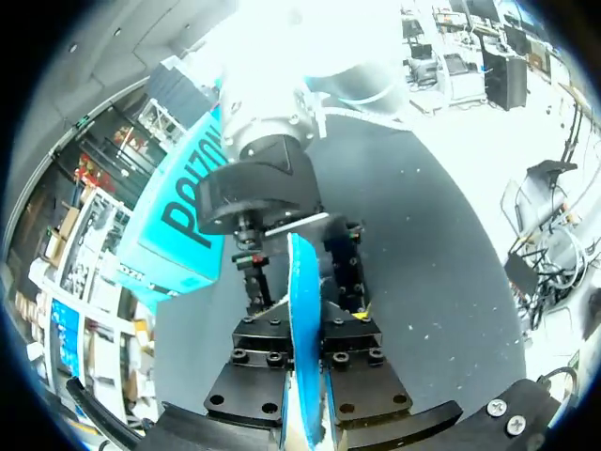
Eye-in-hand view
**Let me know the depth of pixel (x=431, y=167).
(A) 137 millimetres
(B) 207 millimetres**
(B) 207 millimetres

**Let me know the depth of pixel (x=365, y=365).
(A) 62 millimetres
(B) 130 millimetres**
(A) 62 millimetres

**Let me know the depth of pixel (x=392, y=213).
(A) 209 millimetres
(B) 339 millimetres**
(A) 209 millimetres

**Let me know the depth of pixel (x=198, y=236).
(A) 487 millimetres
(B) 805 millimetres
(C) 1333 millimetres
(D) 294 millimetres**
(D) 294 millimetres

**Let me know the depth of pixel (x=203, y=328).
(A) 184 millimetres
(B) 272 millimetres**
(B) 272 millimetres

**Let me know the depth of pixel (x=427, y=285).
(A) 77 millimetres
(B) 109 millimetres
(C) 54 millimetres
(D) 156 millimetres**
(D) 156 millimetres

